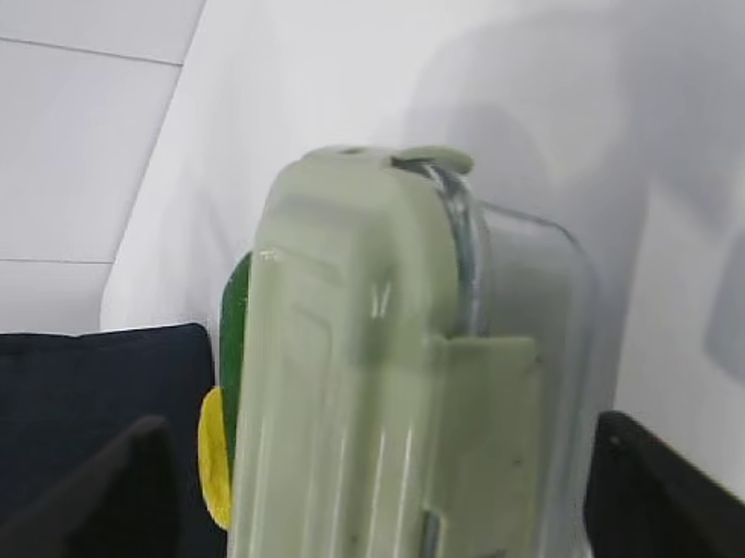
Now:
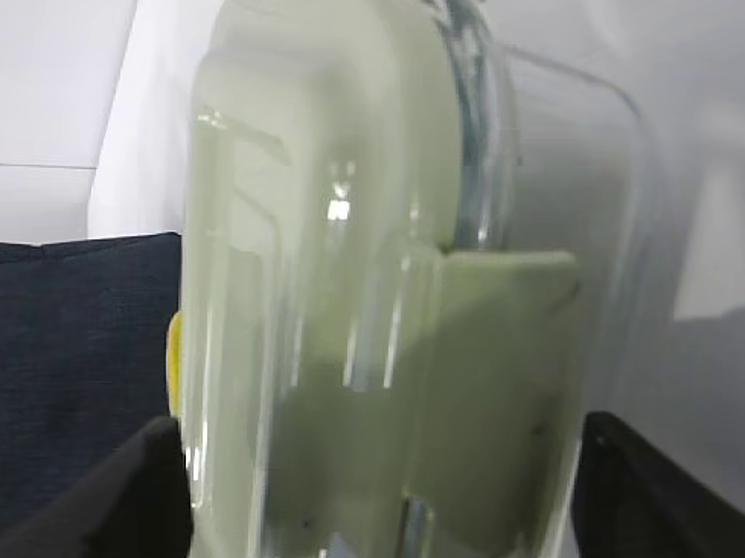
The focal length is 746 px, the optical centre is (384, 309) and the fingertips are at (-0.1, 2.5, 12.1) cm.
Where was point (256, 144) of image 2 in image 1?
[311, 273]
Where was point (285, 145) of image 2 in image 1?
[339, 273]
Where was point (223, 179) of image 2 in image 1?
[281, 297]
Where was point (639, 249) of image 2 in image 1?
[583, 336]
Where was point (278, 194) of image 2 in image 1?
[331, 306]
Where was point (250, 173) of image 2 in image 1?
[306, 293]
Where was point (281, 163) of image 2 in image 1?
[333, 286]
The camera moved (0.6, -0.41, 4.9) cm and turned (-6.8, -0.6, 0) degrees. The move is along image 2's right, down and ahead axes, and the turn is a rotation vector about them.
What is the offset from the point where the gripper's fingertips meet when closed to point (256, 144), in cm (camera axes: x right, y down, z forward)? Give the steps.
In image 1: (311, 273)
Lens distortion: small
With the camera's turn undone = (311, 273) rotated by (6.8, 0.6, 0) degrees = (318, 183)
Parallax in x = 318 - 256 = 62 px
Pixels from centre = 318 - 384 = -66 px
Depth = (focal length · move right - pixels from centre · move ahead) / parallax = (746 · 0.6 - (-66) · 4.9) / 62 = (447.6 - (-323.4)) / 62 = 771 / 62 = 12.4 cm
Right of the camera = (x - centre x) · depth / focal length = (256 - 384) · 12.4 / 746 = -2.1 cm
Down from the camera = (y - centre y) · depth / focal length = (144 - 309) · 12.4 / 746 = -2.7 cm
From the fingertips = (right, down, depth) - fingertips = (-2.1, -2.7, 12.4) - (-0.1, 2.5, 12.1) = (-2.0, -5.2, 0.3) cm
If I closed now, would that point be between the fingertips? no
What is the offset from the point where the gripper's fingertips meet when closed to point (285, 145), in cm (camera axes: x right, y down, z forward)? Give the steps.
In image 1: (339, 273)
Lens distortion: small
With the camera's turn undone = (339, 273) rotated by (6.8, 0.6, 0) degrees = (346, 183)
Parallax in x = 346 - 285 = 61 px
Pixels from centre = 346 - 384 = -38 px
Depth = (focal length · move right - pixels from centre · move ahead) / parallax = (746 · 0.6 - (-38) · 4.9) / 61 = (447.6 - (-186.2)) / 61 = 633.8 / 61 = 10.4 cm
Right of the camera = (x - centre x) · depth / focal length = (285 - 384) · 10.4 / 746 = -1.4 cm
Down from the camera = (y - centre y) · depth / focal length = (145 - 309) · 10.4 / 746 = -2.3 cm
From the fingertips = (right, down, depth) - fingertips = (-1.4, -2.3, 10.4) - (-0.1, 2.5, 12.1) = (-1.3, -4.8, -1.7) cm
If I closed now, would that point be between the fingertips? no
